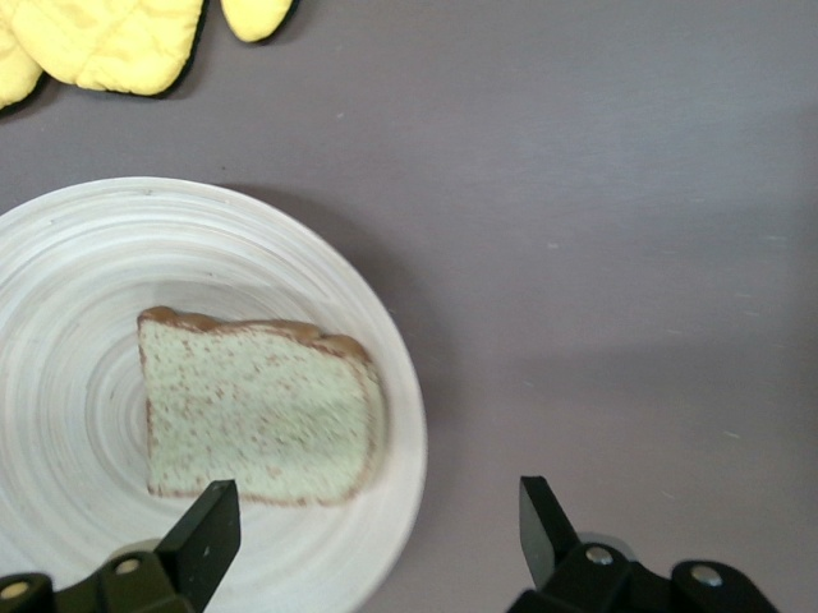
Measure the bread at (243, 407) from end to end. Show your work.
Actual size ~ 14.0 cm
Opposite edges: (147, 400), (383, 418)
Size in the image = sqrt((383 - 147)**2 + (418 - 400)**2) = 237 px
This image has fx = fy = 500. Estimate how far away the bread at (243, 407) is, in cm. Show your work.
Distance from the camera = focal length * actual size / size in the image = 500 * 14.0 / 237 = 29.5 cm
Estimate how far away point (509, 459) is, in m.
0.327
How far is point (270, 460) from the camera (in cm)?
28.5
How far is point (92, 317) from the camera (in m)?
0.295
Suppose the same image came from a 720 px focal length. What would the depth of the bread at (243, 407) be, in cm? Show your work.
Distance from the camera = focal length * actual size / size in the image = 720 * 14.0 / 237 = 42.5 cm
